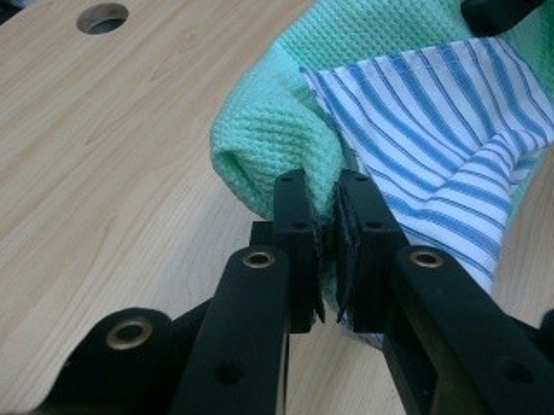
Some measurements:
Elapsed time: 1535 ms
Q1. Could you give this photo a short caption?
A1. Gripper holding fabric over a table

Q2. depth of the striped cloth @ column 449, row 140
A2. 130 mm

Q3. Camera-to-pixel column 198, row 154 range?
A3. 277 mm

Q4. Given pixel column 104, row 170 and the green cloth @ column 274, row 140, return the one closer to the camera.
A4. the green cloth @ column 274, row 140

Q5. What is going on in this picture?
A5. A black gripper is pinching a textured green cloth with a blue-and-white striped section above a light wood-grain surface.

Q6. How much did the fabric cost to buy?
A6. Can't tell from the photo

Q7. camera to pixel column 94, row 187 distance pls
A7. 270 mm

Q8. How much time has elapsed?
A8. 1535 ms

